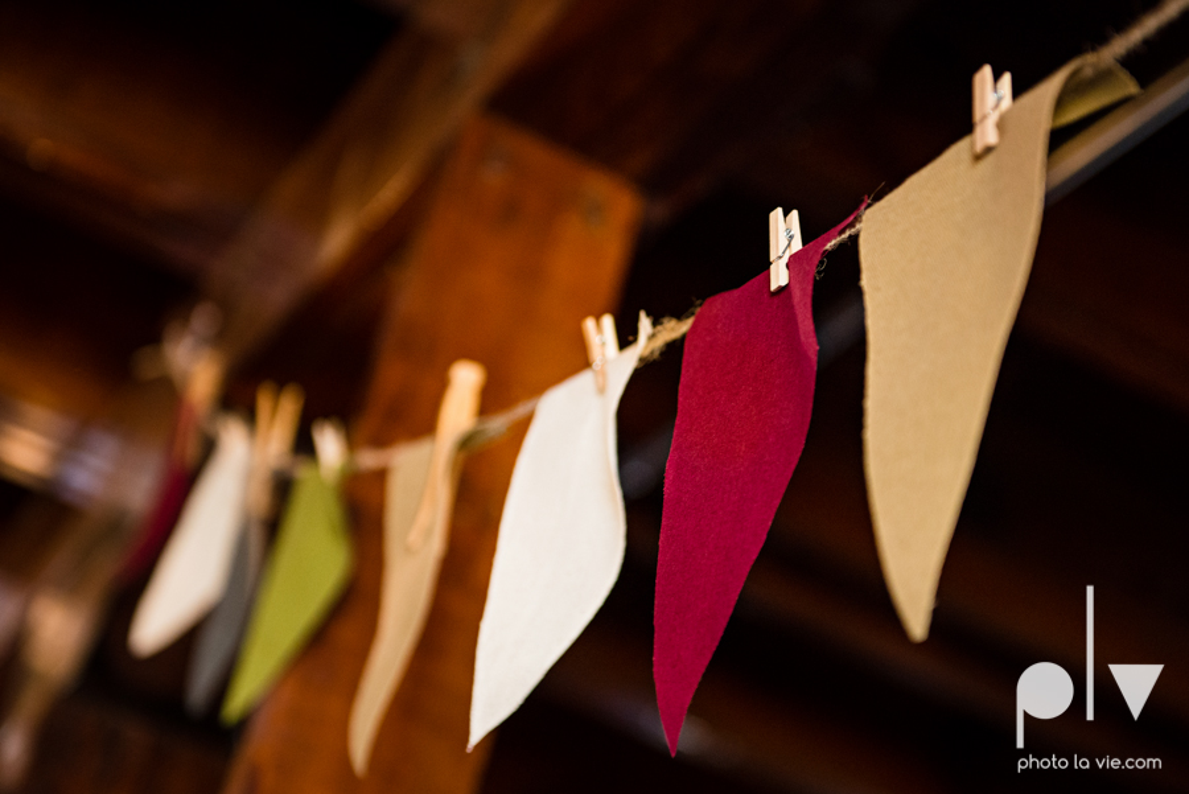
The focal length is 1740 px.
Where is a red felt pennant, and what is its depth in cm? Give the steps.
Position in the image: (728, 463)
Edges: (669, 748), (863, 205)
Span in pixels = √((863 − 669)² + (748 − 205)²) = 577 px
Physical span ≈ 22.7 cm
Distance from the camera = focal length × physical span / span in pixels = 1740 × 22.7 / 577 = 68.5 cm
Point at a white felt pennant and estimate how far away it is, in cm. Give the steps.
Position in the image: (552, 541)
Edges: (473, 743), (644, 319)
Span in pixels = √((644 − 473)² + (743 − 319)²) = 457 px
Physical span ≈ 20.0 cm
Distance from the camera = focal length × physical span / span in pixels = 1740 × 20.0 / 457 = 76.1 cm
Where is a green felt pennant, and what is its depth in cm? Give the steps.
Position in the image: (293, 588)
Edges: (233, 723), (333, 485)
Span in pixels = √((333 − 233)² + (723 − 485)²) = 258 px
Physical span ≈ 16.2 cm
Distance from the camera = focal length × physical span / span in pixels = 1740 × 16.2 / 258 = 109.3 cm
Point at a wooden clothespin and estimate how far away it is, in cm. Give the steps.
Position in the image: (448, 444)
Edges: (416, 550), (472, 361)
Span in pixels = √((472 − 416)² + (550 − 361)²) = 197 px
Physical span ≈ 11.0 cm
Distance from the camera = focal length × physical span / span in pixels = 1740 × 11.0 / 197 = 97.2 cm
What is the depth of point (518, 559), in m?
0.77
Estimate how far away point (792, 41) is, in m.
1.06
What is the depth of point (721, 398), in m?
0.71
